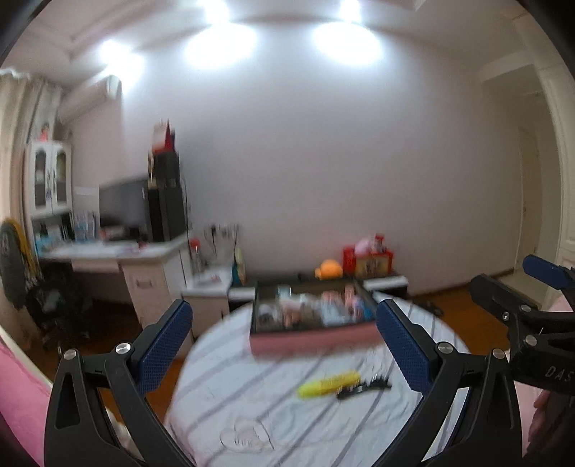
Measured in 3D, the distance from the surface at 124,208 to the surface at 102,251 is 0.4 metres.
Comparing the surface at 102,251 with the surface at 184,164, the object at greater depth is the surface at 184,164.
Looking at the surface at 159,355 and the surface at 190,180, the camera sits closer to the surface at 159,355.
Measured point to point, the surface at 190,180 and the surface at 111,289 are 1.4 metres apart.
